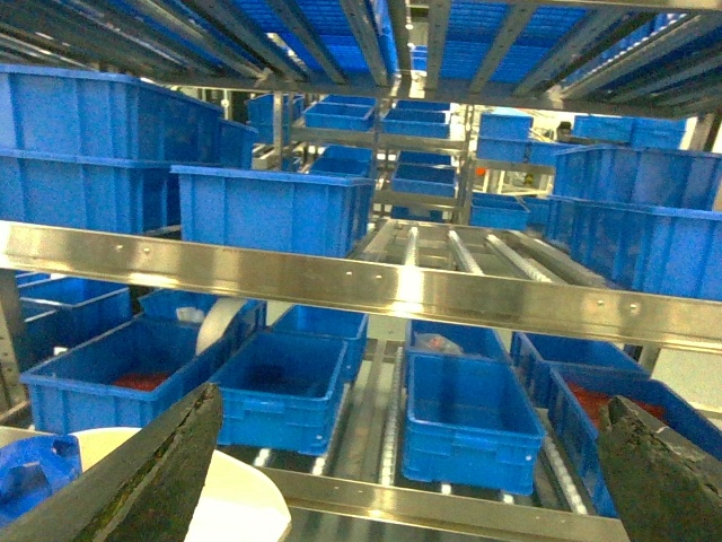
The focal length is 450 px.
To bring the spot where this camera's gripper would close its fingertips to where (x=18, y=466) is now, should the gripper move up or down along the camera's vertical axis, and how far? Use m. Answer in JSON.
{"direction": "down", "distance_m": 0.081}

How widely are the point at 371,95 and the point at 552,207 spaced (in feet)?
2.526

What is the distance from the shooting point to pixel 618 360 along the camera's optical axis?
1621 millimetres

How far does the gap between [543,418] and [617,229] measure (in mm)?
740

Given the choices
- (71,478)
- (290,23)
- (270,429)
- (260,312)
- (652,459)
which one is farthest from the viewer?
(260,312)

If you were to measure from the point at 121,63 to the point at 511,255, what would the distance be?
1402mm

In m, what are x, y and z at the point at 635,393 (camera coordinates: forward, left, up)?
(1.454, -0.863, -0.368)

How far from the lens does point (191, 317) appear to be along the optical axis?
164.3 cm

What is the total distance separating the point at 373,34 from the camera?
41.92 inches

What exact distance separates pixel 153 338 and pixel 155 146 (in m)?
0.840

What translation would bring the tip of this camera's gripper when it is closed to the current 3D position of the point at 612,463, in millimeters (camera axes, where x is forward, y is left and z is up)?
(22, -58, -28)

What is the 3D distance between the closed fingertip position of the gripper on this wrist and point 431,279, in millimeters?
771

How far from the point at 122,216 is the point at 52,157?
16.9 centimetres

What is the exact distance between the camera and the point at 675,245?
0.821 meters

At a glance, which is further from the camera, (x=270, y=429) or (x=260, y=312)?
(x=260, y=312)

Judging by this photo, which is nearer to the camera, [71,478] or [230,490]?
[71,478]

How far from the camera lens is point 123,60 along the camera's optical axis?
1460 mm

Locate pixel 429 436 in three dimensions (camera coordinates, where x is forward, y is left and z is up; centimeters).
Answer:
(108.5, -14.4, -37.7)

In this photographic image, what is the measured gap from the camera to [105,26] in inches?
47.33

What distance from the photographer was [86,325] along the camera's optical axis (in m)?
1.717

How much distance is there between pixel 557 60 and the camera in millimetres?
1137

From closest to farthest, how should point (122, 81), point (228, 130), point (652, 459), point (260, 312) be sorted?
point (652, 459), point (122, 81), point (228, 130), point (260, 312)

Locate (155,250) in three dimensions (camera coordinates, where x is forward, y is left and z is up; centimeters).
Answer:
(90.7, 43.2, 6.1)

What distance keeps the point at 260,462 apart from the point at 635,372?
3.929ft

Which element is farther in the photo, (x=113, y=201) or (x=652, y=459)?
(x=113, y=201)

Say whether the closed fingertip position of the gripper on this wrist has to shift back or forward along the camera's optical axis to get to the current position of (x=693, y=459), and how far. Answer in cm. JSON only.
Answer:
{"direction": "back", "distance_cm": 2.6}

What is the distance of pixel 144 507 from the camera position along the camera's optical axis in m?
0.072
